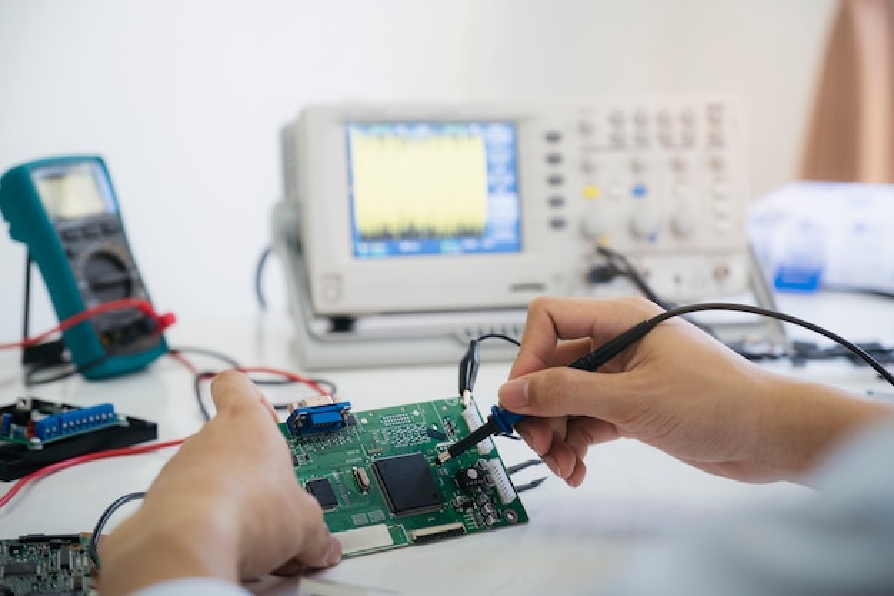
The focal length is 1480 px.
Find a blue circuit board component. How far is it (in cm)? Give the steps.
Position in the image: (319, 418)
Opposite edges: (286, 425), (350, 410)
Size in the image = √((350 - 286)² + (425 - 410)²) = 66 px
Actual size ≈ 3.0 cm
Depth = focal length × actual size / size in the image = 1480 × 3.0 / 66 = 67.3 cm
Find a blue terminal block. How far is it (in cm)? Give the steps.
Position in the image: (74, 422)
Opposite edges: (34, 432), (114, 413)
Size in the image = √((114 - 34)² + (432 - 413)²) = 82 px
Actual size ≈ 4.1 cm
Depth = focal length × actual size / size in the image = 1480 × 4.1 / 82 = 74.0 cm
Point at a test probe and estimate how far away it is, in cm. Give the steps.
Position in the image: (511, 419)
Opposite edges: (437, 456), (669, 310)
Size in the image = √((669 - 437)² + (456 - 310)²) = 274 px
Actual size ≈ 12.1 cm
Depth = focal length × actual size / size in the image = 1480 × 12.1 / 274 = 65.4 cm
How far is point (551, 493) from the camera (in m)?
0.68
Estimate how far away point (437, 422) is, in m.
0.69
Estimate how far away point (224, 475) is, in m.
0.55
